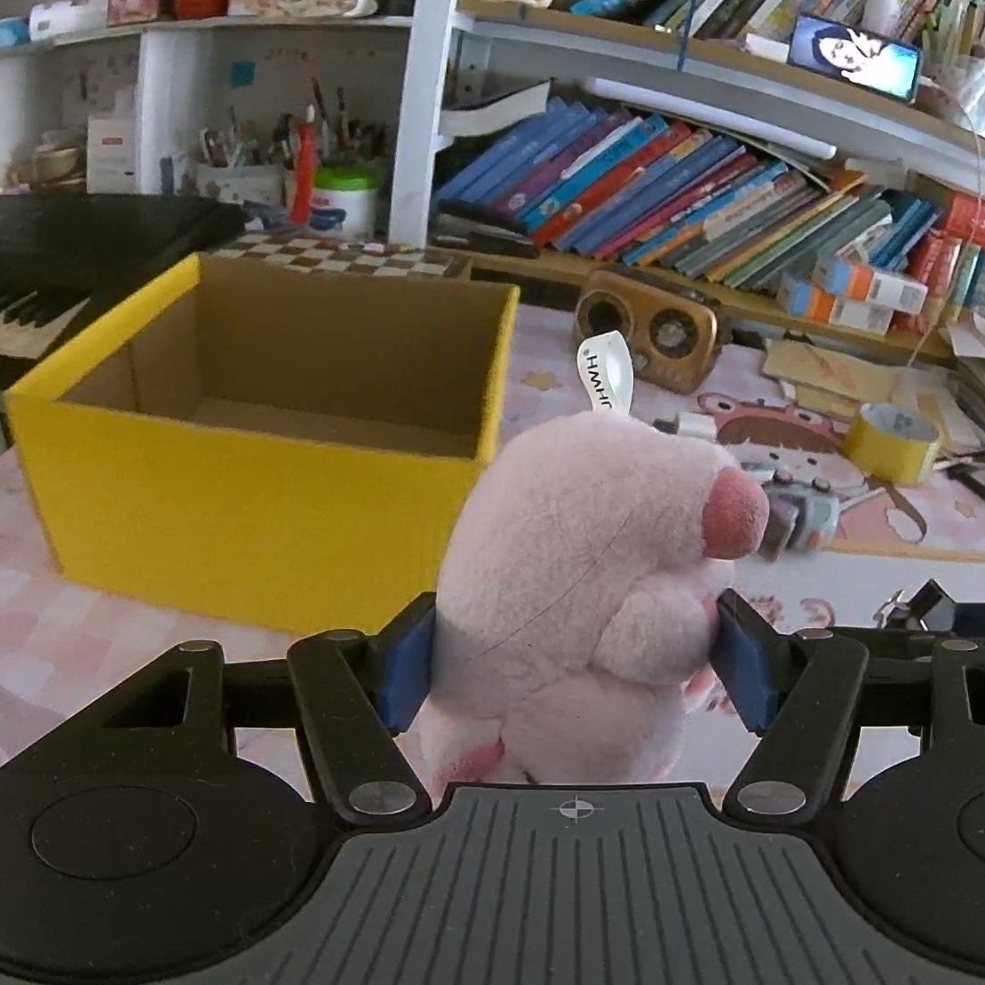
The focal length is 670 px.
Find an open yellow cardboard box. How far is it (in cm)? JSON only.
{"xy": [267, 400], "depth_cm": 45.8}
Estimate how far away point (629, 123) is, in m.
0.710
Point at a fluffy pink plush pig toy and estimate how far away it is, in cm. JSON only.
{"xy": [587, 568], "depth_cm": 12.0}
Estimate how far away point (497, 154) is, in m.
0.731
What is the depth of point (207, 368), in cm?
43.8
